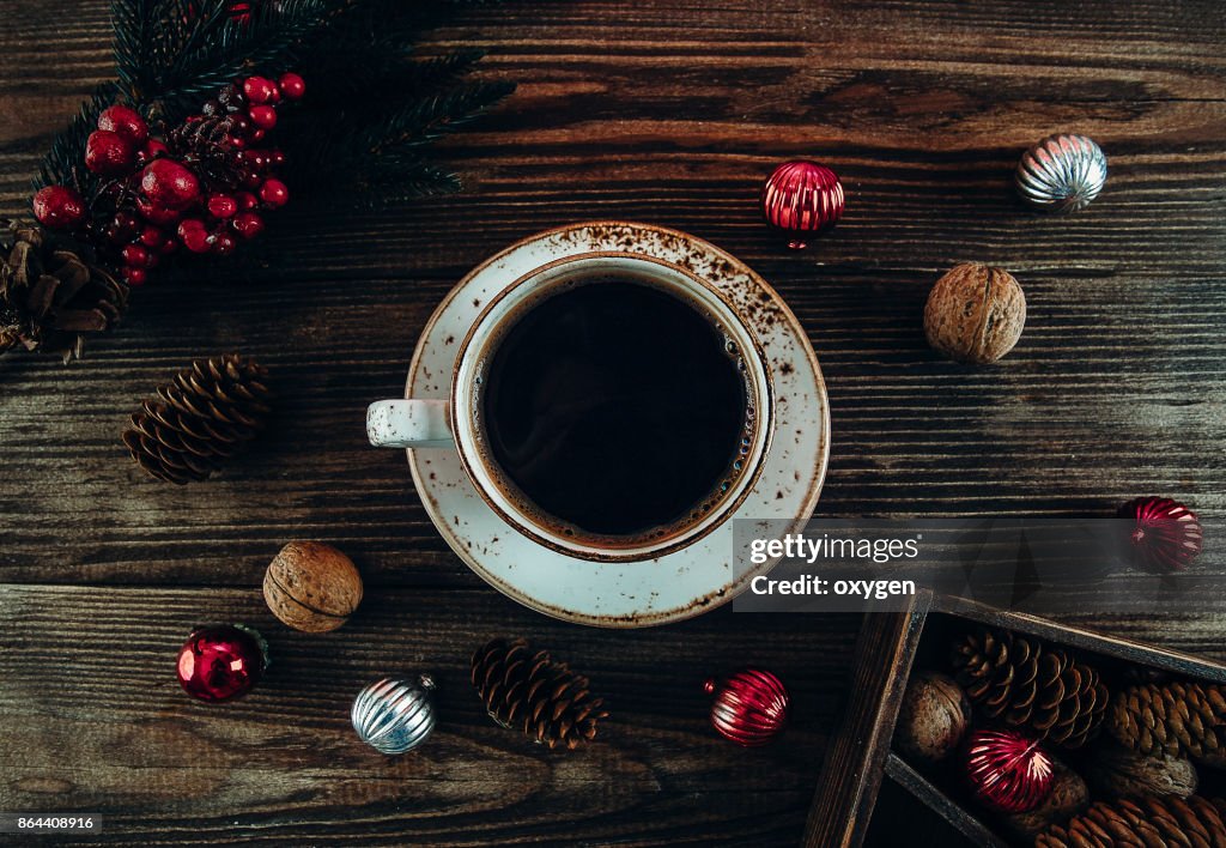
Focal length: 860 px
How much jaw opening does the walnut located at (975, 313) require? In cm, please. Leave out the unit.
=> 3.8
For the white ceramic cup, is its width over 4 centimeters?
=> yes
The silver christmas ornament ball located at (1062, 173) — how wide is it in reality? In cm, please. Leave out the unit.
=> 3.1
